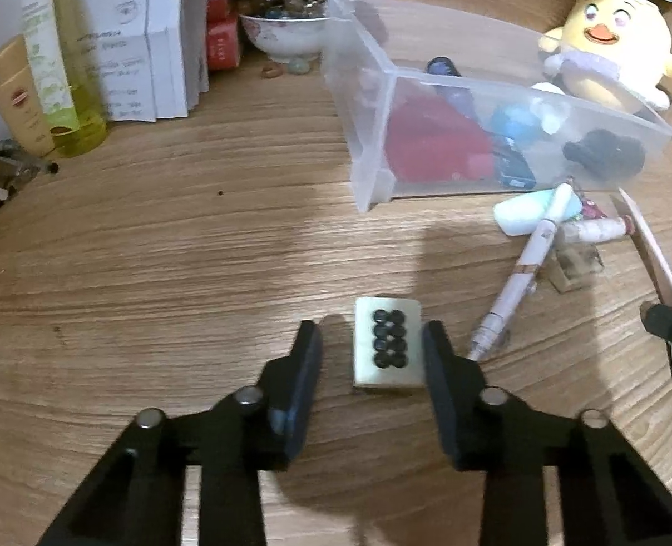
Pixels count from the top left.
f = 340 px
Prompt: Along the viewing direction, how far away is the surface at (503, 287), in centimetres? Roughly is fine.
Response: 15

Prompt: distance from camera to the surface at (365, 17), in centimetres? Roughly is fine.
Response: 21

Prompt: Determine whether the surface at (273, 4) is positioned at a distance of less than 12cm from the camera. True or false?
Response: False

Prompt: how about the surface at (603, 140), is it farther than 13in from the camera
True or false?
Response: False

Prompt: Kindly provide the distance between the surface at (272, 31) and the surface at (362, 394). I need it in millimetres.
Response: 270

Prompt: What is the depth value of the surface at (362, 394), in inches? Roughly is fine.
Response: 5

